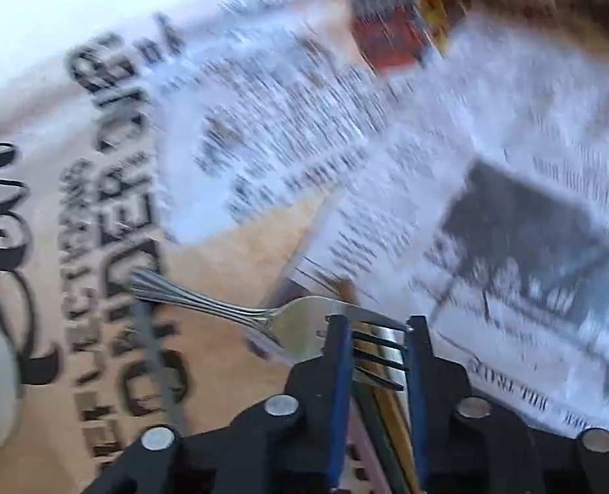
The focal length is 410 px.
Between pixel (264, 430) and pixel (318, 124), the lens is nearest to pixel (264, 430).
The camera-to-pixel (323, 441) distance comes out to 75 mm.
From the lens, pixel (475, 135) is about 212 mm away.
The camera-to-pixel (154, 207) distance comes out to 224 mm.
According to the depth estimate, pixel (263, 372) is 172 mm from the camera.
